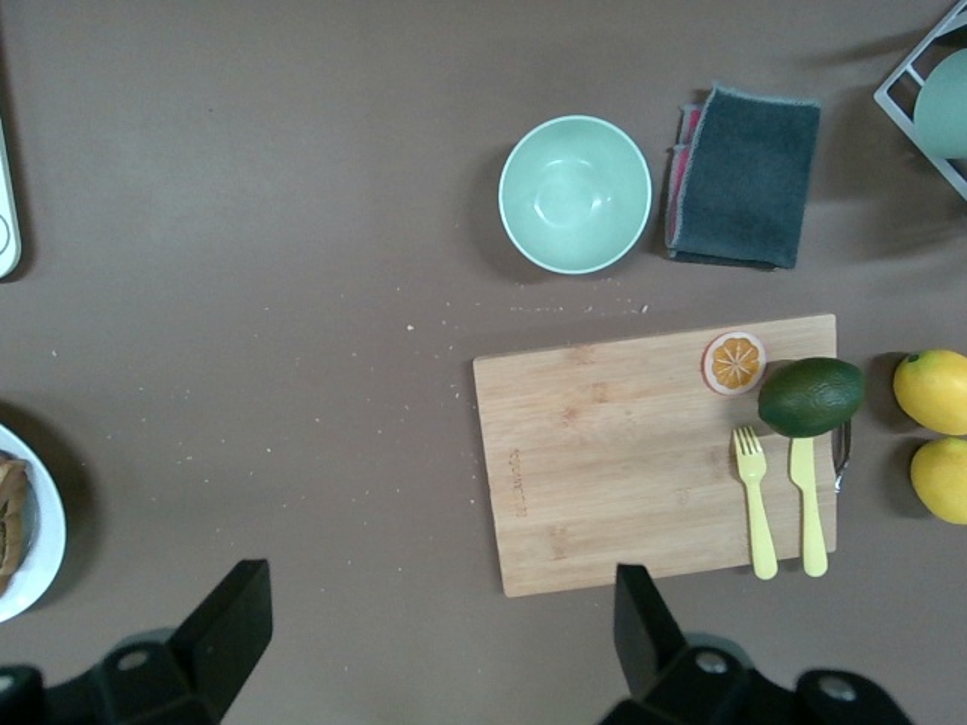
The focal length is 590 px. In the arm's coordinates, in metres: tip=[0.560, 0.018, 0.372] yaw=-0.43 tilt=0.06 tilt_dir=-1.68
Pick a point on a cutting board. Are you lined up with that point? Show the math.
Cutting board: at (609, 456)
Spot straight below the gripper: (463, 360)
Offset right in the image ≈ 0.133 m
Offset up in the image ≈ -0.091 m
Image right, in the arm's axes = (cos(yaw), sin(yaw)) = (cos(-0.43), sin(-0.43)) = (0.909, -0.417)
Image up, in the arm's axes = (-sin(yaw), cos(yaw)) = (0.417, 0.909)
Move = offset right · image right + offset up · image up = 0.133 · (0.909, -0.417) + (-0.091) · (0.417, 0.909) = (0.083, -0.138) m
New position = tip + move = (0.560, 0.018) + (0.083, -0.138) = (0.643, -0.120) m
Distance to move = √(0.083² + (-0.138)²) = 0.161 m
Lined up (within 0.02 m)? 0.161 ≥ 0.02, so no
